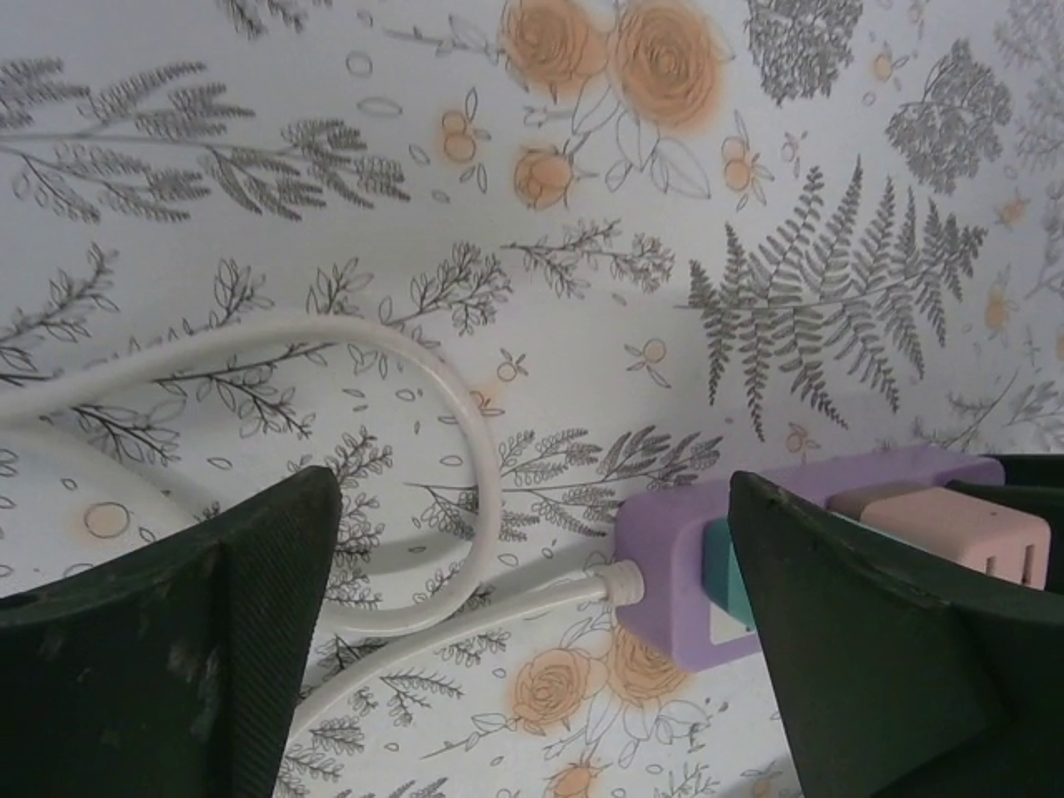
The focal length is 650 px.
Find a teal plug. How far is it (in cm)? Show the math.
Pixel: (722, 566)
Edge pixels: (708, 526), (732, 617)
Size in the image = √((732 − 708)² + (617 − 526)²) = 94 px
Actual size ≈ 2.6 cm
Depth = focal length × actual size ÷ size in the image = 650 × 2.6 ÷ 94 = 18.0 cm
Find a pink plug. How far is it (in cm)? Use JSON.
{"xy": [940, 521], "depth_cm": 18.4}
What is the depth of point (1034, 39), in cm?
27.4
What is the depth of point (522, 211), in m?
0.190
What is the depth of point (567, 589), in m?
0.205
